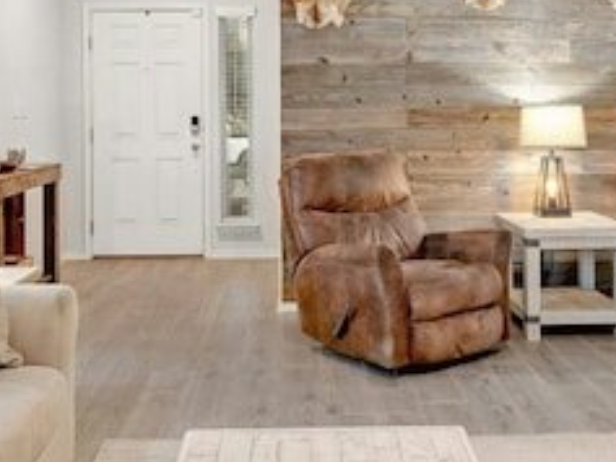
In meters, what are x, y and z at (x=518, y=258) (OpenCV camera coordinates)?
(1.23, 0.15, 5.37)

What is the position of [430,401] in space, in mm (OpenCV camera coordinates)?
(513, 697, 3938)

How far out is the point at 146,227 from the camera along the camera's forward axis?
7.37 metres

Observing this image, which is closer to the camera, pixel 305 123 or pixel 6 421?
pixel 6 421

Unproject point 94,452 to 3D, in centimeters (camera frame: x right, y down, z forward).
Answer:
(-75, 77, 339)

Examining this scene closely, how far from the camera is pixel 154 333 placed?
16.6 ft

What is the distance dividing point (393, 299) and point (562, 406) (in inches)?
32.8

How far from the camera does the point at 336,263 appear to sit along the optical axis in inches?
172

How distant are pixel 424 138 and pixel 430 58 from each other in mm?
477

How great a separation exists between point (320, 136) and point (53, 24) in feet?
8.85

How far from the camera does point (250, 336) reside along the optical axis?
5.00m

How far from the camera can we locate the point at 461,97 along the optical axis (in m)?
5.32

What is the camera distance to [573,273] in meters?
5.45

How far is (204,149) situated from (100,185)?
2.91ft

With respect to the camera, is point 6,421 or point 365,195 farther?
point 365,195

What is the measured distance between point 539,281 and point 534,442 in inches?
66.0

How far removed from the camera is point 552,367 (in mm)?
4415

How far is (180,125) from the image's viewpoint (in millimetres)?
7224

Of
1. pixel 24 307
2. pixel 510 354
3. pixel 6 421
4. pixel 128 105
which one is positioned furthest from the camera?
pixel 128 105

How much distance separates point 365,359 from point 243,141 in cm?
327

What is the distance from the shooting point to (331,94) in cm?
532

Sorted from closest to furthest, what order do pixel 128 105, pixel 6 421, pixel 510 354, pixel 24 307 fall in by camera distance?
pixel 6 421 < pixel 24 307 < pixel 510 354 < pixel 128 105

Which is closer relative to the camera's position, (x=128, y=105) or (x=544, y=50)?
(x=544, y=50)
